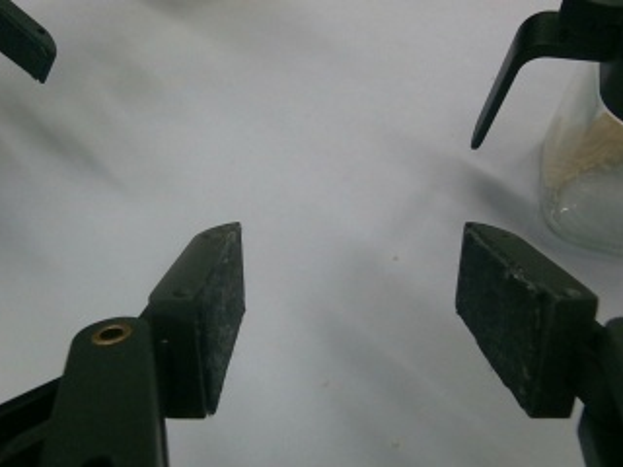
1. Figure out whether pixel (489, 179) or pixel (616, 337) is nearer the camera.
pixel (616, 337)
2. Estimate the camera's range to pixel (67, 80).
28.8 centimeters
3. Estimate the camera's range to pixel (522, 51).
14.1 centimeters
4. Pixel (376, 281) is how far from the camera?
17.8 centimeters
